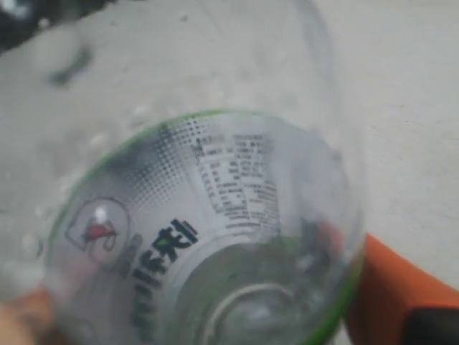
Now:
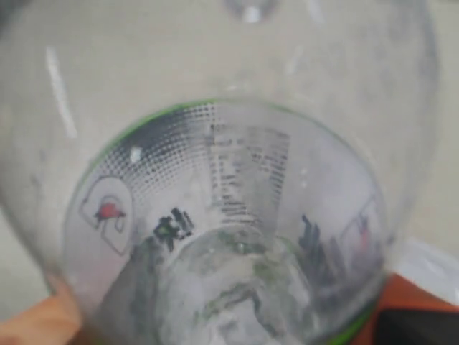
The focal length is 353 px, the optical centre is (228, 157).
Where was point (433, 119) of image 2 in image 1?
out of view
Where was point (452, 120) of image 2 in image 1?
out of view
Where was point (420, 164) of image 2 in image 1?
out of view
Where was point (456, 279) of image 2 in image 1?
out of view
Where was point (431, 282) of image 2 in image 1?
out of view
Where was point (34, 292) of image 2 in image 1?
out of view
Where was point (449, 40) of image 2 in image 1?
out of view
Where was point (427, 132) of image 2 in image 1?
out of view
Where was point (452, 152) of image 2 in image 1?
out of view
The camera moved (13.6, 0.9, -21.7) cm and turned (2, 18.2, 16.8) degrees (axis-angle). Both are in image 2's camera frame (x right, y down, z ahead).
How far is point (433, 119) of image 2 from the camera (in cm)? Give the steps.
Match in image 1: out of view, so can't triangulate
Depth by eye ≈ 43.8 cm
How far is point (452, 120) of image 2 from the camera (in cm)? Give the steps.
Match in image 1: out of view, so can't triangulate
Depth by eye ≈ 43.2 cm
